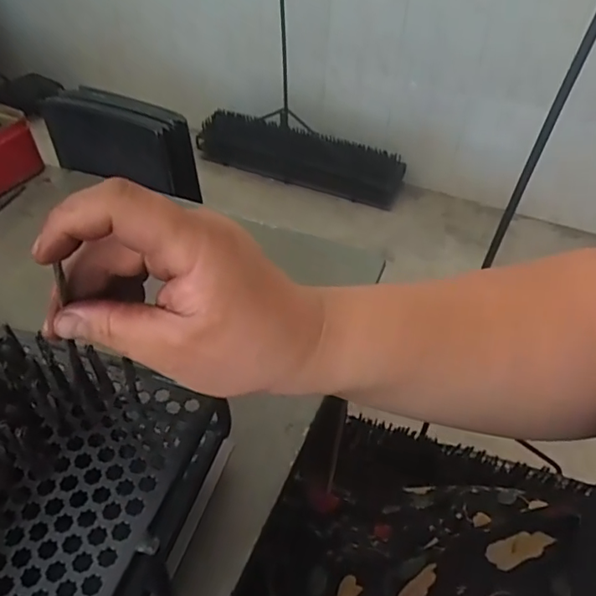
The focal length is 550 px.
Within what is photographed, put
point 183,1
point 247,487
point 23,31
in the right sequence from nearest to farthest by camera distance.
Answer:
point 247,487 < point 183,1 < point 23,31

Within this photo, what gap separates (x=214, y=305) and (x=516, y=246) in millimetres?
1314

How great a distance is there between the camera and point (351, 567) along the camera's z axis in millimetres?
395

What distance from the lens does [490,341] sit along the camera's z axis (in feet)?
0.940

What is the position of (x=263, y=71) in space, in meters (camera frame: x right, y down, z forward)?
(-0.086, -0.559, 1.353)

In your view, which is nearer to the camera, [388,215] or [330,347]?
[330,347]

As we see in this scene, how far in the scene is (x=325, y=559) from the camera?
414 millimetres

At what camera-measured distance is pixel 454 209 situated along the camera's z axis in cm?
145.4

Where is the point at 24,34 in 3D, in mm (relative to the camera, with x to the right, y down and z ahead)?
(-784, -755, 1571)

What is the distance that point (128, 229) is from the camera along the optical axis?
211 millimetres

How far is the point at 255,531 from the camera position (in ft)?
1.098

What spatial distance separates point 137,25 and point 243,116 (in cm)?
35.0

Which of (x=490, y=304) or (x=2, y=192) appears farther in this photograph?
(x=2, y=192)

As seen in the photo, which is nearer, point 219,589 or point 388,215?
point 219,589

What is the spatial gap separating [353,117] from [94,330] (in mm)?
1344

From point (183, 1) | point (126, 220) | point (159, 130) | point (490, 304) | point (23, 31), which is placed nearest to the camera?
point (126, 220)

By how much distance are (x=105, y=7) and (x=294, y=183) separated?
2.191 feet

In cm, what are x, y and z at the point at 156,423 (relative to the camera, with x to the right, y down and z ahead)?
(-7.3, 6.5, 28.5)

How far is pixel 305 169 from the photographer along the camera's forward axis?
144.6 centimetres

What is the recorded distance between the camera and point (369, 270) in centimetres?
53.8

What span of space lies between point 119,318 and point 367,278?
33.8cm

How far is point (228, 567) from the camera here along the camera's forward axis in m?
0.317

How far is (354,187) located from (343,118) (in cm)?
19.5
